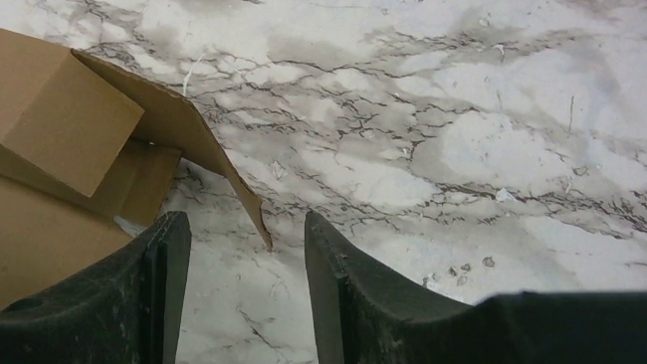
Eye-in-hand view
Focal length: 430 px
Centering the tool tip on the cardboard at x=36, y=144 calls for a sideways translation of 7.9 cm to the left.
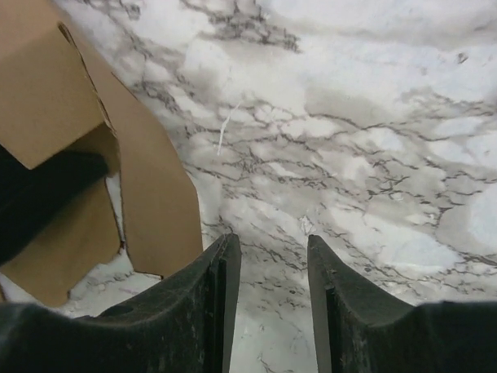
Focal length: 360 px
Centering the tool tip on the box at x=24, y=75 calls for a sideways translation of 9.7 cm to the left.
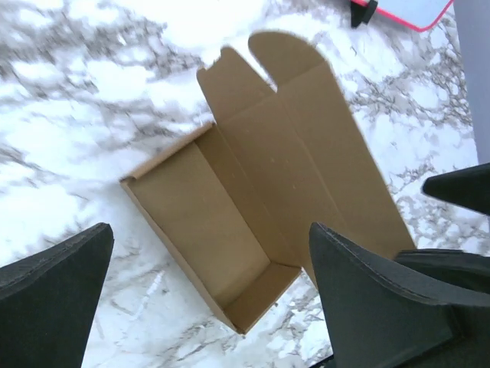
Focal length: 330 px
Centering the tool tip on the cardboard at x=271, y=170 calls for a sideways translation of 4.7 cm to the right.
